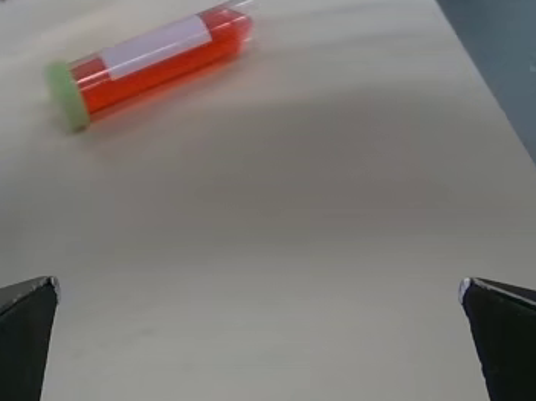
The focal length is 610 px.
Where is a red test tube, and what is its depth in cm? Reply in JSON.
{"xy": [92, 84], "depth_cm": 30.3}
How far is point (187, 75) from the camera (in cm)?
32.5
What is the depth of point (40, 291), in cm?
9.3
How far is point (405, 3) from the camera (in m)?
0.336
